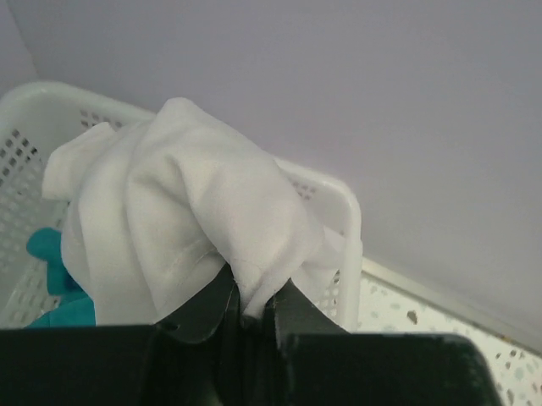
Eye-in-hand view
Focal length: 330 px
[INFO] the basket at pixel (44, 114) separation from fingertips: 27 cm
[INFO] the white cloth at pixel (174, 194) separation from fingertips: 5 cm
